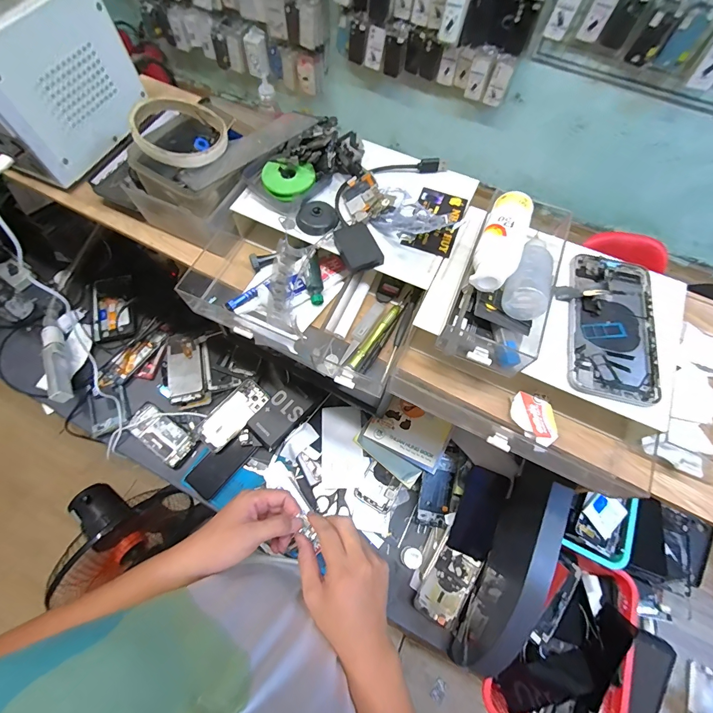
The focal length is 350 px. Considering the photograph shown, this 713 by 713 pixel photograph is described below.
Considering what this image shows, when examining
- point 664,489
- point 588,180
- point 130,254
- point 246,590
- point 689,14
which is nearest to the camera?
point 664,489

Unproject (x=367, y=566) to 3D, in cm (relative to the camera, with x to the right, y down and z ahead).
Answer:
(1.2, 23.1, 39.0)

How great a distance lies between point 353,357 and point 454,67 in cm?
189.5

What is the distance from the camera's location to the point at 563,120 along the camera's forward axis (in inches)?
65.76

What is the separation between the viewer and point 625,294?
34.3 cm

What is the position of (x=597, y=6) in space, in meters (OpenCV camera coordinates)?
(0.884, -1.283, 1.301)

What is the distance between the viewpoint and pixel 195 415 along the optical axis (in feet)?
2.498

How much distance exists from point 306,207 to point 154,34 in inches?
99.97

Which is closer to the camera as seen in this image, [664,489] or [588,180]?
[664,489]

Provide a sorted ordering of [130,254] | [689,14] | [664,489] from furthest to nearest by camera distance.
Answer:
[689,14]
[130,254]
[664,489]

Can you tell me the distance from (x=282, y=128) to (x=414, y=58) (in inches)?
67.01

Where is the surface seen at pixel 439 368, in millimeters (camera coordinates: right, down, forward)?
(86, 12, 366)

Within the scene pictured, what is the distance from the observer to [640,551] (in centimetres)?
68.5

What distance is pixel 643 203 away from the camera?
182.4cm

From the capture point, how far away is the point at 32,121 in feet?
1.239

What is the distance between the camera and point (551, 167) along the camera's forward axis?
1.861m

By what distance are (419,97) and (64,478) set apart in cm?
238.8

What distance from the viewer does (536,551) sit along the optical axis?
1.675 ft

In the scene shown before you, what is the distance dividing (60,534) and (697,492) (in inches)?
73.35

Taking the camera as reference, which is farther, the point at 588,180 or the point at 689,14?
the point at 588,180

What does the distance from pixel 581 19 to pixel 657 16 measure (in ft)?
0.801

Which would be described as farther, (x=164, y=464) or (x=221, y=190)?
(x=164, y=464)

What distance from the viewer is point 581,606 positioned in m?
0.604
